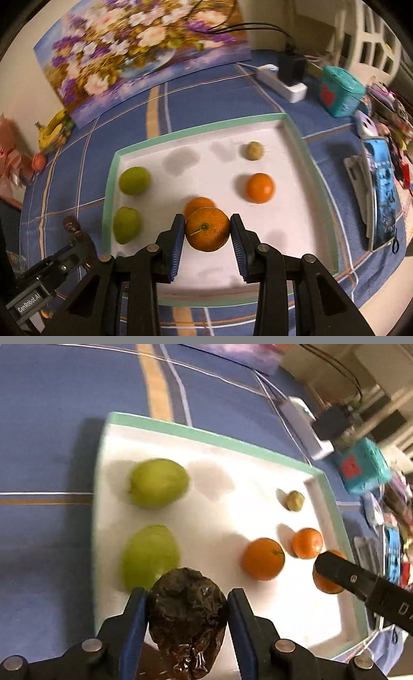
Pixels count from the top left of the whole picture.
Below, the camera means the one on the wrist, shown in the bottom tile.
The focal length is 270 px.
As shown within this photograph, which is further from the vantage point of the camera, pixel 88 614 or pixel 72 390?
pixel 72 390

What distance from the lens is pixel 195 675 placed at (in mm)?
108

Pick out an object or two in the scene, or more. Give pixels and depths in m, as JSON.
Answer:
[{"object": "dark wrinkled fruit", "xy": [187, 627], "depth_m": 0.105}]

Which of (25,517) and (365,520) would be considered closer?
(25,517)

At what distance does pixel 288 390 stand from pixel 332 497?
1.002ft

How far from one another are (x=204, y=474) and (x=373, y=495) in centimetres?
40.6

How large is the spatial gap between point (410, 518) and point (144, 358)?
1.968ft

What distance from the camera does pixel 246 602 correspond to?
10.3 cm

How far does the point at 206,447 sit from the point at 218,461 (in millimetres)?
23

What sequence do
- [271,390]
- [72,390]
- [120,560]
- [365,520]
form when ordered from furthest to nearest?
[271,390]
[365,520]
[72,390]
[120,560]

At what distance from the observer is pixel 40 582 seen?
148 millimetres

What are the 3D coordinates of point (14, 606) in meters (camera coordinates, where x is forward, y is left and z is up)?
(0.131, 0.122, -0.060)

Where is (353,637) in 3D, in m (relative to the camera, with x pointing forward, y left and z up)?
(0.266, -0.184, -0.149)

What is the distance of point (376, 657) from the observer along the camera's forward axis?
29.3 centimetres

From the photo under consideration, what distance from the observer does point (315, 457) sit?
0.419 meters

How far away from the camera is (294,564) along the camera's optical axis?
0.275 metres

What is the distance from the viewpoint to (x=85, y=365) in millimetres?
252

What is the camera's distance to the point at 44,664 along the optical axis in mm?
62
